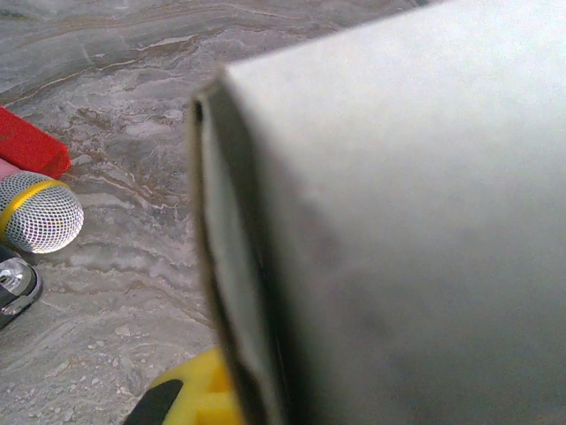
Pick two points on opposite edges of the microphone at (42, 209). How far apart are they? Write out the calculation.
True size: about 5.2 cm
Edges: (42, 174), (42, 252)
Size in pixels = 252 - 174 = 78 px
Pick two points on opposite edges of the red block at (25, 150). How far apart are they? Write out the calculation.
True size: about 3.0 cm
Edges: (17, 165), (38, 130)
Size in pixels = sqrt((38 - 17)^2 + (165 - 130)^2) = 41 px
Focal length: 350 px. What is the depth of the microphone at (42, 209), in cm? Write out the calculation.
Depth = focal length * true size / size in pixels = 350 * 5.2 / 78 = 23.3 cm
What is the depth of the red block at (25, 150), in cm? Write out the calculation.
Depth = focal length * true size / size in pixels = 350 * 3.0 / 41 = 25.6 cm
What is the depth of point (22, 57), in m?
0.298
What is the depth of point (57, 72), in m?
0.305
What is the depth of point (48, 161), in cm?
24.7
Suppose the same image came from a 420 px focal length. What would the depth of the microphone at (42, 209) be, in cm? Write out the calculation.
Depth = focal length * true size / size in pixels = 420 * 5.2 / 78 = 28.0 cm
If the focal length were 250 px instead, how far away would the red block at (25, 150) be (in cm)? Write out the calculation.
Depth = focal length * true size / size in pixels = 250 * 3.0 / 41 = 18.3 cm
